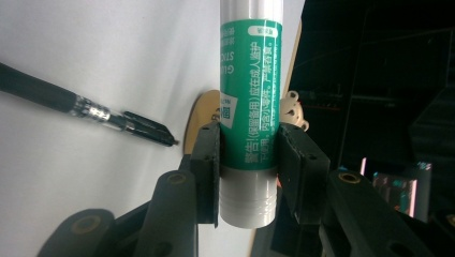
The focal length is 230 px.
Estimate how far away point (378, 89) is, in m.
1.581
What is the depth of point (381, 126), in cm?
172.2
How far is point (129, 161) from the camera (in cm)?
17.1
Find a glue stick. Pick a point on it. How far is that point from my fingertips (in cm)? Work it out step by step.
Where the fingertips would meet: pixel (245, 141), depth ≈ 11.2 cm
Glue stick: pixel (251, 18), depth ≈ 7.4 cm
Forward = object depth − fingertip depth = 7.4 − 11.2 = -3.8 cm
Right of the fingertips ≈ -0.1 cm
Down from the fingertips ≈ -4.1 cm
Straight-line distance = √(forward² + right² + down²) = √((-3.8)² + (-0.1)² + (-4.1)²) = 5.6 cm
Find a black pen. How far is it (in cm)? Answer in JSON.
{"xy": [19, 84], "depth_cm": 10.3}
